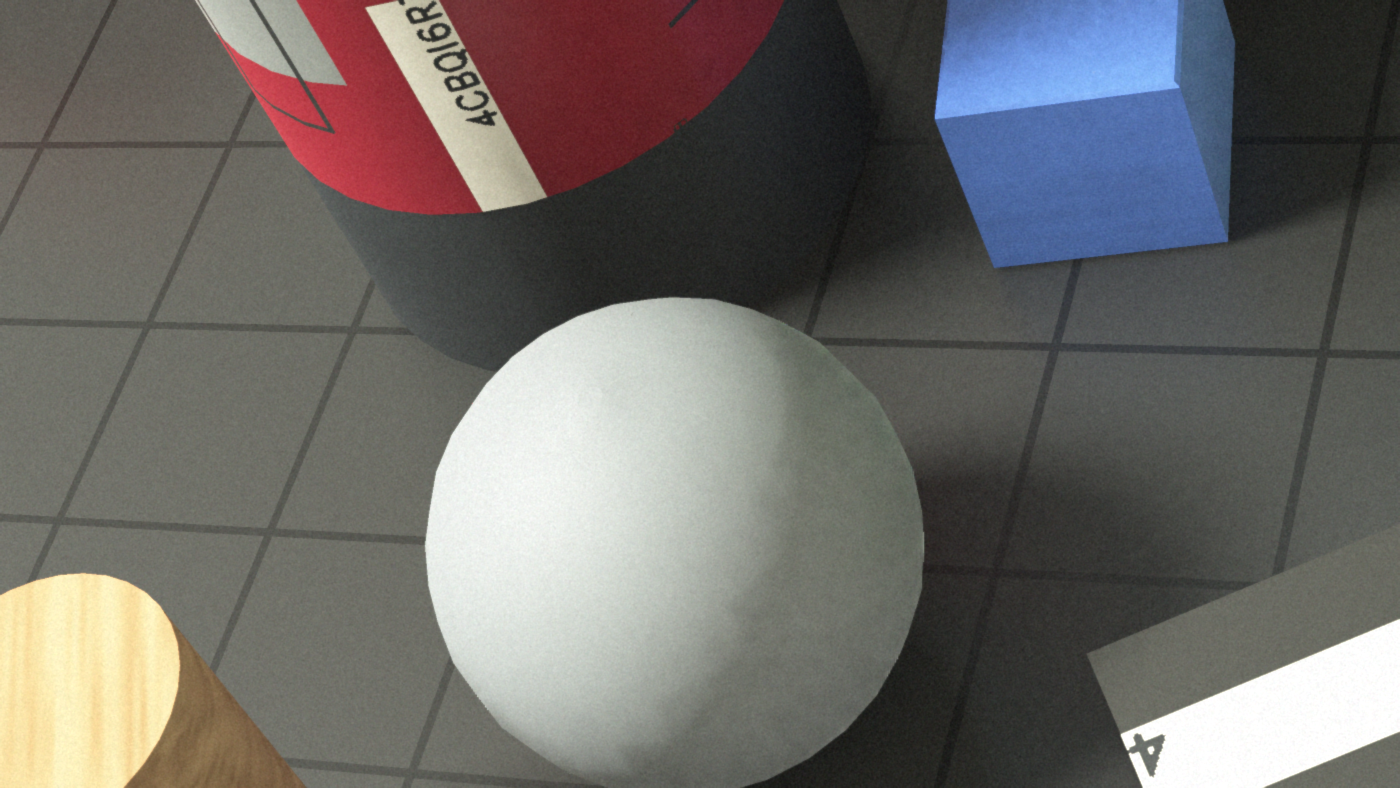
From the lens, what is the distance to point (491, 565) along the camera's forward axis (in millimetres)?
405

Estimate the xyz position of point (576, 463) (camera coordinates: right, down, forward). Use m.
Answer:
(-0.015, 0.009, 0.400)

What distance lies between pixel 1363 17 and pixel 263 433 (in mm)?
185

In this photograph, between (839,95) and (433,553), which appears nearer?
(433,553)

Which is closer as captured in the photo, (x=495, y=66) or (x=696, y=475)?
(x=696, y=475)

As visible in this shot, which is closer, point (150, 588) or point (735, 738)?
point (735, 738)

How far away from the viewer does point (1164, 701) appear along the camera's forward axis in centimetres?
40.9

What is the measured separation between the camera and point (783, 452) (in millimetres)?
402

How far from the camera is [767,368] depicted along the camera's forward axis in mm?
409

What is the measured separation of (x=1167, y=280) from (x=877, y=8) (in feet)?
0.271

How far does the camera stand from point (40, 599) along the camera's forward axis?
0.410 m

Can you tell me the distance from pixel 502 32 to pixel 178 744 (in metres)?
0.112

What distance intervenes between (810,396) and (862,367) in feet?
0.242

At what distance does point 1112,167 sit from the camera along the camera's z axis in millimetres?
463

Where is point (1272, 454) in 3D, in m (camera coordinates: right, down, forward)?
(0.080, 0.008, 0.448)

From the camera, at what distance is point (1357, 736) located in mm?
397

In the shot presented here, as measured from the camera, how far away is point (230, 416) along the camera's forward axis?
1.705 ft

